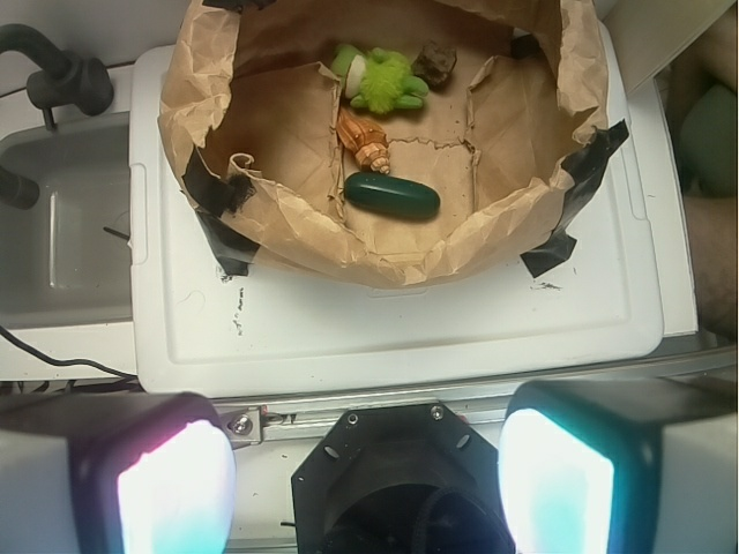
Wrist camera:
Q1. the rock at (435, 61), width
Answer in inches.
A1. about 1.1 in

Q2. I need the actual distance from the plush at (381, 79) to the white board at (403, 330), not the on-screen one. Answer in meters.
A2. about 0.187 m

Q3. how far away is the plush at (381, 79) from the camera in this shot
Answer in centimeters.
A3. about 27.5 cm

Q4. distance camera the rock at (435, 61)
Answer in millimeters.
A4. about 277 mm

